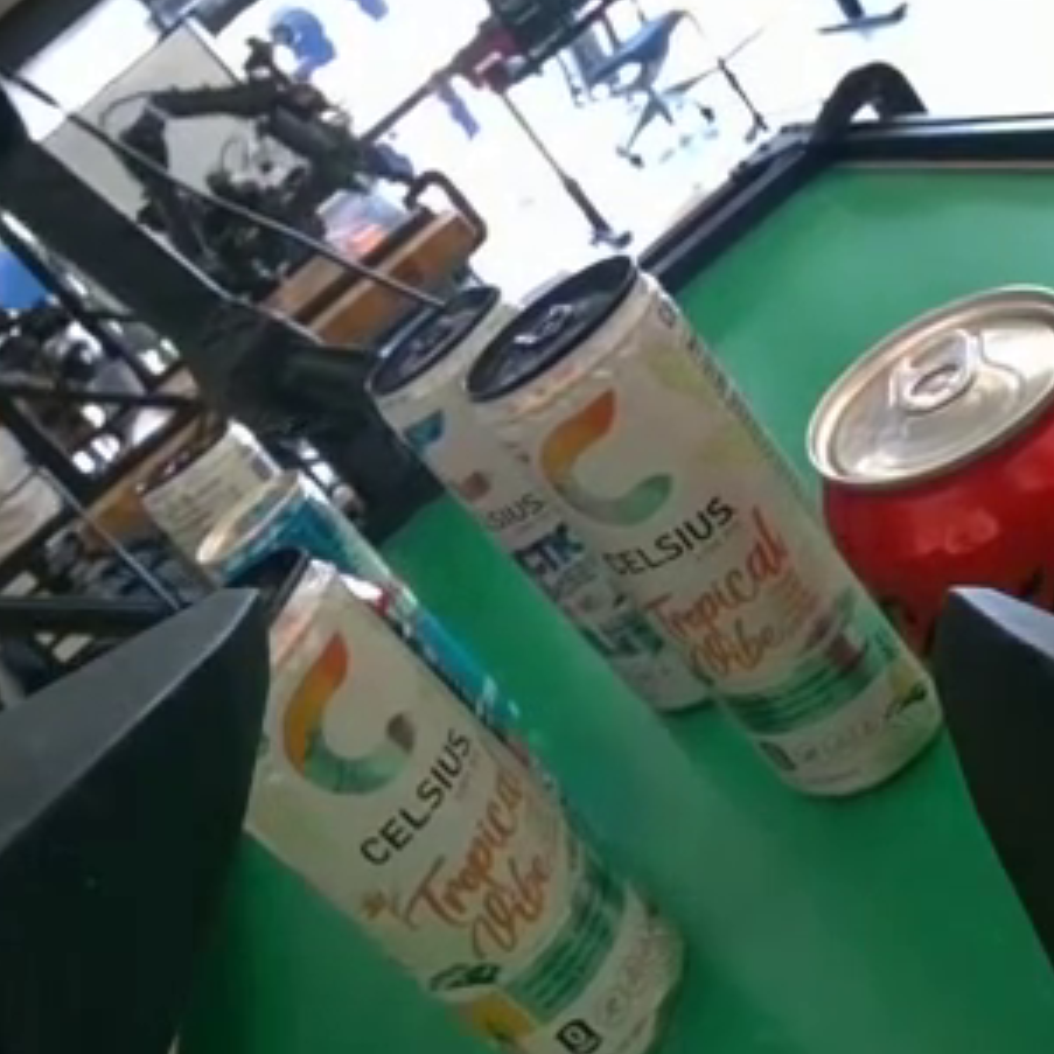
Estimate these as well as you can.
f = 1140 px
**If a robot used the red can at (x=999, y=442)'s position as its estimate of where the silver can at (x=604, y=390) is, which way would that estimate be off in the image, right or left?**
right

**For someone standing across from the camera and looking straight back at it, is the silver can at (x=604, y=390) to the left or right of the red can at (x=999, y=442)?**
right

